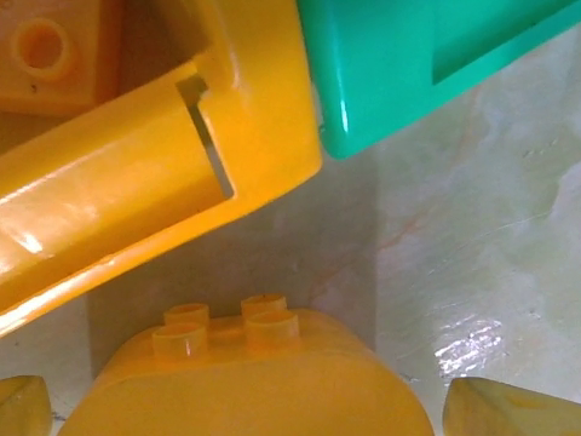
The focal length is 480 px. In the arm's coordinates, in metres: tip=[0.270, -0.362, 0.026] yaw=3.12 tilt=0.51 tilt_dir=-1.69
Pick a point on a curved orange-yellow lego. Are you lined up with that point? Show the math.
Curved orange-yellow lego: pixel (240, 411)
Where the gripper would land: (245, 371)
Error right in the picture: about -0.001 m
Error up in the picture: about -0.001 m
Picture right, in the arm's axes = (cos(yaw), sin(yaw)) = (cos(3.12), sin(3.12)) = (-1.000, 0.022)
Picture up, in the arm's axes = (-sin(yaw), cos(yaw)) = (-0.022, -1.000)
Move = error right * picture right + error up * picture up = -0.001 * (-1.000, 0.022) + (-0.001) * (-0.022, -1.000) = (0.001, 0.001) m
Target = tip + move = (0.270, -0.362) + (0.001, 0.001) = (0.271, -0.361) m
Length of the move = sqrt(0.001^2 + 0.001^2) = 0.001 m
Lined up (within 0.02 m)? 0.001 < 0.02, so yes
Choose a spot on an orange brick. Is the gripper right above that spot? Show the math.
Orange brick: pixel (10, 18)
Where the gripper would land: (245, 371)
Error right in the picture: about -0.040 m
Error up in the picture: about 0.063 m
Picture right, in the arm's axes = (cos(yaw), sin(yaw)) = (cos(3.12), sin(3.12)) = (-1.000, 0.022)
Picture up, in the arm's axes = (-sin(yaw), cos(yaw)) = (-0.022, -1.000)
Move = error right * picture right + error up * picture up = -0.040 * (-1.000, 0.022) + 0.063 * (-0.022, -1.000) = (0.039, -0.064) m
Target = tip + move = (0.270, -0.362) + (0.039, -0.064) = (0.309, -0.426) m
Length of the move = sqrt(0.039^2 + (-0.064)^2) = 0.075 m
Lined up (within 0.02 m)? 0.075 >= 0.02, so no
